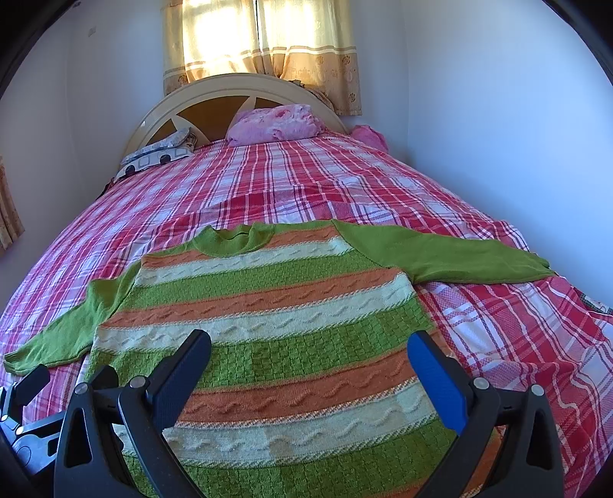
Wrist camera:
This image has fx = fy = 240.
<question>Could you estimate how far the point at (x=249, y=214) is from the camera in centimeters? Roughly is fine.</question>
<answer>45 centimeters.</answer>
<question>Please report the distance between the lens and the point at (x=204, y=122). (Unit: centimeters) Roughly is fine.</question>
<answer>137 centimeters.</answer>
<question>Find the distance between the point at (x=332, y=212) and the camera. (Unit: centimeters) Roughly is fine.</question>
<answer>42 centimeters.</answer>
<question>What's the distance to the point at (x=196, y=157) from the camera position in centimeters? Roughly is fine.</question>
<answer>111 centimeters.</answer>
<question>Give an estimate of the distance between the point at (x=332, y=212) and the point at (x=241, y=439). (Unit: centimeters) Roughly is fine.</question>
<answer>38 centimeters.</answer>
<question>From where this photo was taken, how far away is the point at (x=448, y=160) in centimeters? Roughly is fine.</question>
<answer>129 centimeters.</answer>
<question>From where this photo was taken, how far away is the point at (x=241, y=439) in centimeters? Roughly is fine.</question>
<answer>14 centimeters.</answer>
